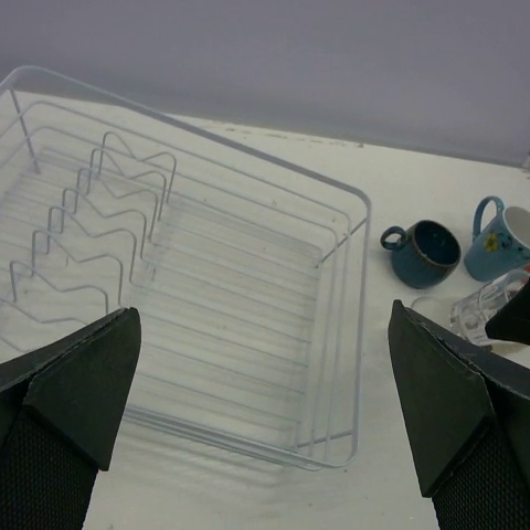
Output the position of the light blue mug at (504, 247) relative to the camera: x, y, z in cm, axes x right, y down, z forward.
(30.0, -2.8, 58.4)
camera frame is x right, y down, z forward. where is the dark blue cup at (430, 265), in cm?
(18.7, -0.4, 55.0)
